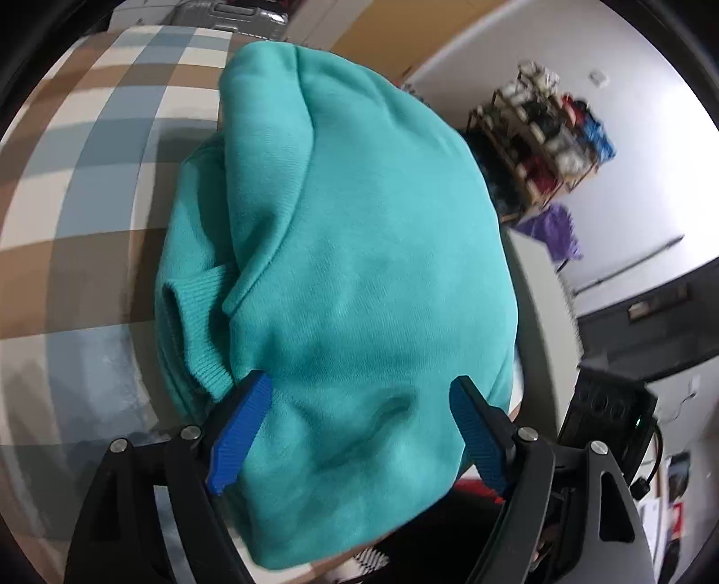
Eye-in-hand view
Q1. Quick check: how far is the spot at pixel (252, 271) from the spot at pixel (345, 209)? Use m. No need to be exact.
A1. Just about 0.05 m.

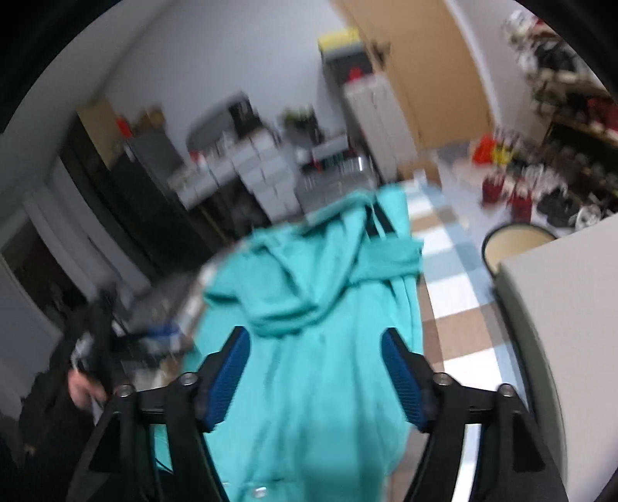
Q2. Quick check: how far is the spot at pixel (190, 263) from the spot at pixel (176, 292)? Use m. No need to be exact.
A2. Just about 0.34 m.

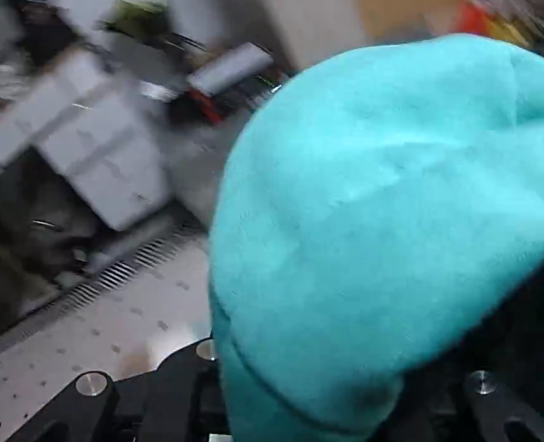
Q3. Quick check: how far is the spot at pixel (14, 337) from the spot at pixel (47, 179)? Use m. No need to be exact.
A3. Just about 0.72 m.

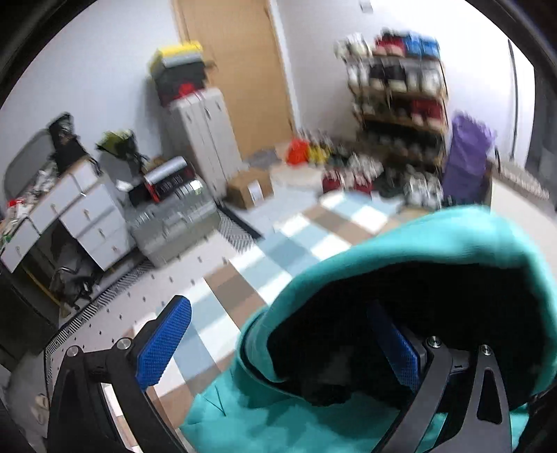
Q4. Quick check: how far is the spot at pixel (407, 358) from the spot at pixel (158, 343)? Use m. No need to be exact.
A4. Just about 0.10 m.

